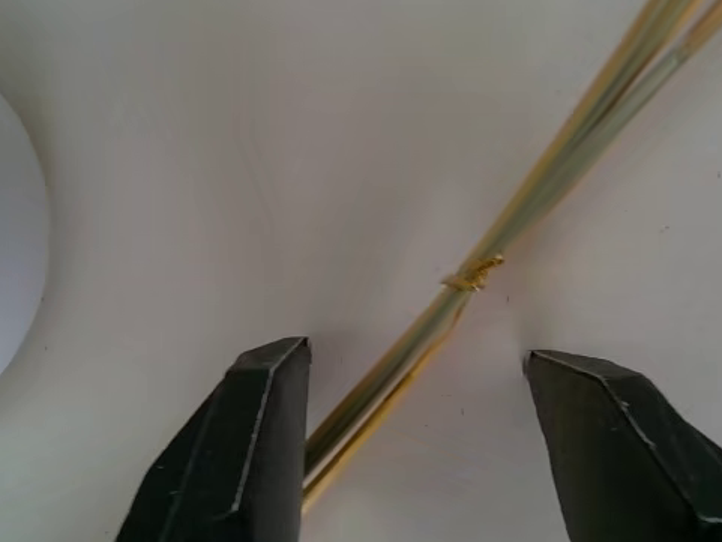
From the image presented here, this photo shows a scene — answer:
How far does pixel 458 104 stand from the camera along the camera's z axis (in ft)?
0.372

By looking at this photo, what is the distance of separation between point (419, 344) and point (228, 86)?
6.3cm

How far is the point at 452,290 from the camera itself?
0.108 meters

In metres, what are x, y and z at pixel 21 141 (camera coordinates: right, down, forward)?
(-0.065, -0.025, 0.116)

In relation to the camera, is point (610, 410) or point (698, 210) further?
point (698, 210)

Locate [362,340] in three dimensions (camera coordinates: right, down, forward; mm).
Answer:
(0, 13, 108)

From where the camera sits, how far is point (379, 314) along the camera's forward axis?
10.9 centimetres

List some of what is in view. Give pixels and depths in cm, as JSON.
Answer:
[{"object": "stalks", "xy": [502, 240], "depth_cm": 10.9}]

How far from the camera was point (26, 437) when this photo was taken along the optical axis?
0.372 feet

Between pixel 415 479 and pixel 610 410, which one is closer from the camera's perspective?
pixel 610 410

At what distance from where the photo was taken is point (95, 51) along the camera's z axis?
123mm

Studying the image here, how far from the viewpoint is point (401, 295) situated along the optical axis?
0.358 feet

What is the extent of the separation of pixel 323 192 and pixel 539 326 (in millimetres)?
47

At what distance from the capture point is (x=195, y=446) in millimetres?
67

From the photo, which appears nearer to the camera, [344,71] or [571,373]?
[571,373]

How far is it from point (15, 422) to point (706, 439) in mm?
118

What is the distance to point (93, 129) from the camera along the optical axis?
0.120 meters
